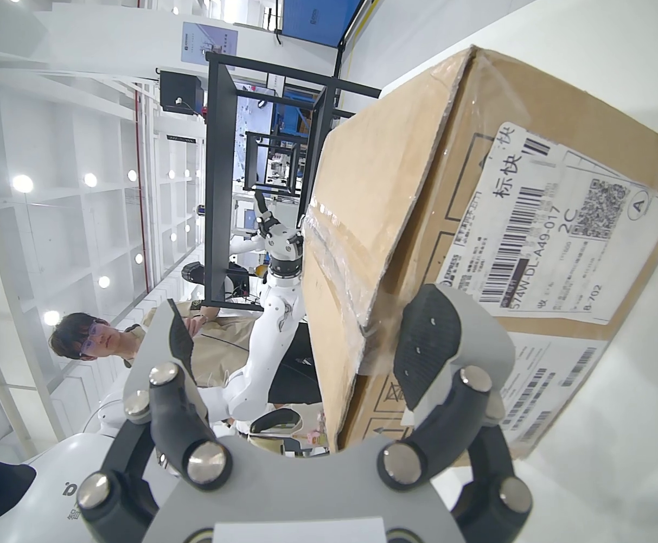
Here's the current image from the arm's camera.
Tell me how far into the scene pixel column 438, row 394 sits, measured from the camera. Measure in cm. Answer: 7.5 centimetres
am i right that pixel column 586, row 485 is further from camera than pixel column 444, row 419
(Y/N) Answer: Y
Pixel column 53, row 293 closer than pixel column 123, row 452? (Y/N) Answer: N
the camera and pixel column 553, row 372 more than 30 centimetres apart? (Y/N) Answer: N
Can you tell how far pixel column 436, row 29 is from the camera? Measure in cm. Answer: 140.7 centimetres
